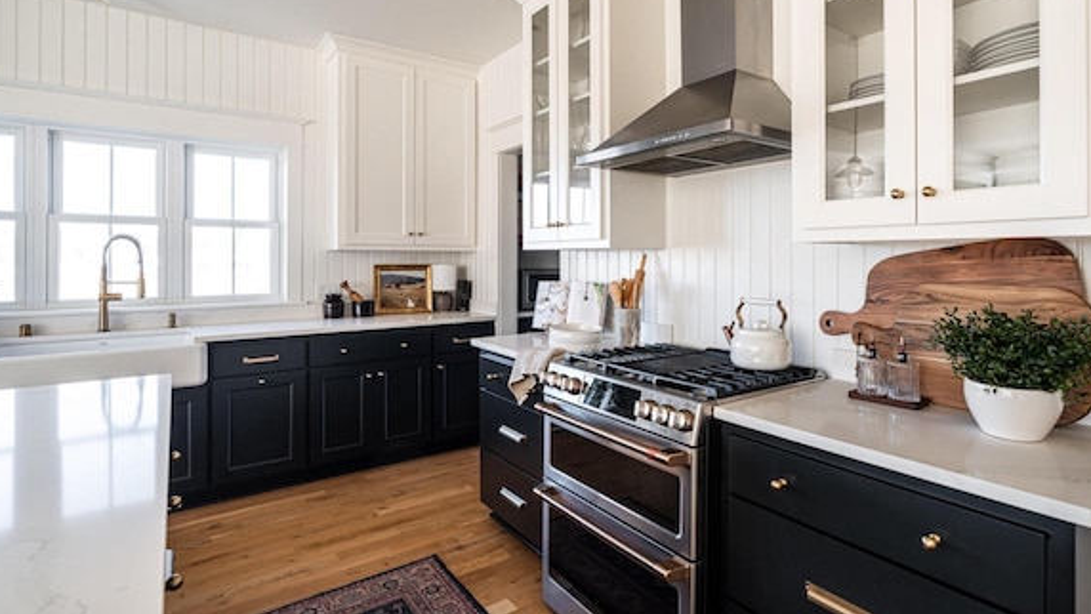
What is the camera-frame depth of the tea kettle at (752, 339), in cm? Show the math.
Edges: (757, 299), (757, 370)
Physical size across the line of sight ≈ 24.3 cm
Size in the image = 370 − 299 = 71 px
Focal length ≈ 580 px
Distance from the camera = focal length × physical size ÷ size in the image = 580 × 24.3 ÷ 71 = 198.5 cm
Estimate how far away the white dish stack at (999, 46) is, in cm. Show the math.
Edges: (969, 57), (1039, 38)
Physical size across the line of sight ≈ 16.5 cm
Size in the image = √((1039 − 969)² + (57 − 38)²) = 73 px
Distance from the camera = focal length × physical size ÷ size in the image = 580 × 16.5 ÷ 73 = 131.1 cm
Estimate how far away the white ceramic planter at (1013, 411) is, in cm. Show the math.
Edges: (963, 394), (1064, 408)
Physical size across the line of sight ≈ 23.0 cm
Size in the image = √((1064 − 963)² + (408 − 394)²) = 102 px
Distance from the camera = focal length × physical size ÷ size in the image = 580 × 23.0 ÷ 102 = 130.8 cm
